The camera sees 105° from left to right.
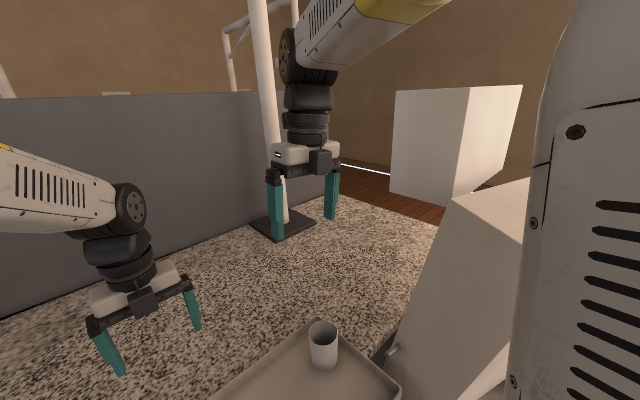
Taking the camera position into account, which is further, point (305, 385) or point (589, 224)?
point (305, 385)

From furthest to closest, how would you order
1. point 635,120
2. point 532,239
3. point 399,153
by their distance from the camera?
point 399,153 → point 532,239 → point 635,120

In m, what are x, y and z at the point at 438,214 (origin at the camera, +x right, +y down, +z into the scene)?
(1.434, 0.176, 3.019)

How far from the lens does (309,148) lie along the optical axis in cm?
38.3

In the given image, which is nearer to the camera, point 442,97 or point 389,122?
point 442,97

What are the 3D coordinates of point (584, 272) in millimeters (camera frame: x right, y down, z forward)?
(74, 20, 70)

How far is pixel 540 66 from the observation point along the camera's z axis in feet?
9.064

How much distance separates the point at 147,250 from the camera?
39.0cm

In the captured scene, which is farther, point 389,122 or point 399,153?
point 389,122

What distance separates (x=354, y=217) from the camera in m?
1.349

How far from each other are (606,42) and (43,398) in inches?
39.91

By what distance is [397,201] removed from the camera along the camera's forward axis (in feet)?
11.248

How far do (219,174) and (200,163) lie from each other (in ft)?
0.320

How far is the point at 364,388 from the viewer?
1.844ft

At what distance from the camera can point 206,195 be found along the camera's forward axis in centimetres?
114.6

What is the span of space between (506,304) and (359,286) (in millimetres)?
565

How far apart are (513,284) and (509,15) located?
3833 millimetres

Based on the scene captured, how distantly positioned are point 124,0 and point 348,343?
4447 mm

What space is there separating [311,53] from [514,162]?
12.630ft

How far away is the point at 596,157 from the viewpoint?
67 millimetres

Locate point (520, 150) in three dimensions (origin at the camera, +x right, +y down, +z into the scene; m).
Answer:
(2.499, -0.617, 3.109)

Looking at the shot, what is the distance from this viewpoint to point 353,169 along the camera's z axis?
4.960 metres

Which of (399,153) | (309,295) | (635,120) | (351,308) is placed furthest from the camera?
(309,295)
